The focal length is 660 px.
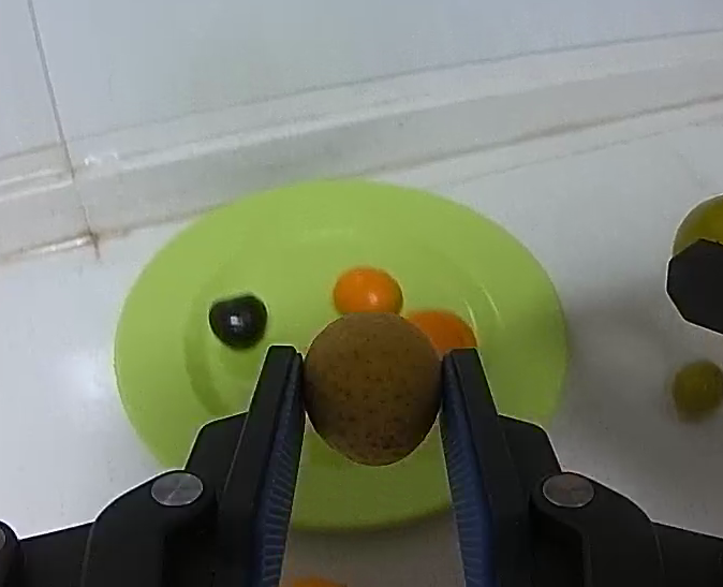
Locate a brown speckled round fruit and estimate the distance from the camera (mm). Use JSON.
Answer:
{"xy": [371, 390], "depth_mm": 114}

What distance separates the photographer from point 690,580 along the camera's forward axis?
0.230ft

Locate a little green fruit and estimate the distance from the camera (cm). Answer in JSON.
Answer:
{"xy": [702, 390], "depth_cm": 28.0}

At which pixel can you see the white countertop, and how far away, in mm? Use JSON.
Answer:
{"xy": [687, 479], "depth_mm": 269}

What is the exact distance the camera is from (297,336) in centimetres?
32.9

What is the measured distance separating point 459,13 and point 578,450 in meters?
0.276

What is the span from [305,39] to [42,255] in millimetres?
212

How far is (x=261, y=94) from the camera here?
382mm

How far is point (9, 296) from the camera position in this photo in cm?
35.3

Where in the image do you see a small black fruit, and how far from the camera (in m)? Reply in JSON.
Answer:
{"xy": [237, 322], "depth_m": 0.310}

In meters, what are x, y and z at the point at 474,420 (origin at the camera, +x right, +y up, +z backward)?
(0.018, -0.020, -0.102)

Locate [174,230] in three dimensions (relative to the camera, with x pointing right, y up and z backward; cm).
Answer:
(-11.6, 3.7, -39.6)

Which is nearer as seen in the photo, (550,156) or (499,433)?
(499,433)

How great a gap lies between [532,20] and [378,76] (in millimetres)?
119

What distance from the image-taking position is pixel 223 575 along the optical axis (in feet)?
0.247

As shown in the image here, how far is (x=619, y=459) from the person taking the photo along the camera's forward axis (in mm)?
279

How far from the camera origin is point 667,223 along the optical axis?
39.5 centimetres

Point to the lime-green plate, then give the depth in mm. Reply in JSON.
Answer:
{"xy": [487, 245], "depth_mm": 356}

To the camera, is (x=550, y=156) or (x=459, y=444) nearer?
(x=459, y=444)

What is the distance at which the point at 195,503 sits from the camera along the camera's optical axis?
0.269 feet

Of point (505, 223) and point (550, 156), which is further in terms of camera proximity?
point (550, 156)

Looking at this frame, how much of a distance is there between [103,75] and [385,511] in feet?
0.891
